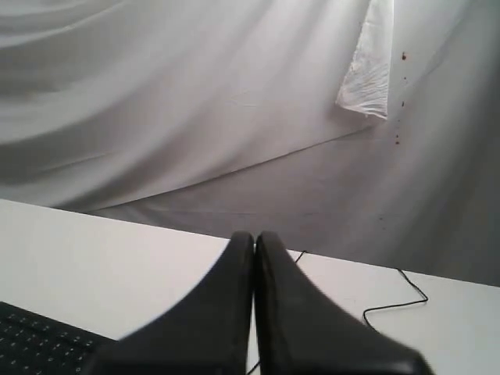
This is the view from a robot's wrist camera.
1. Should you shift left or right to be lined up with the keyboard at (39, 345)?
Left
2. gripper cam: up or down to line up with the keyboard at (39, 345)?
Down
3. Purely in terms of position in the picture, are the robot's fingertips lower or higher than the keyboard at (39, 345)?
Higher
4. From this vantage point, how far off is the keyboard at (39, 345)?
About 442 millimetres
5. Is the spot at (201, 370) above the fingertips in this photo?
No
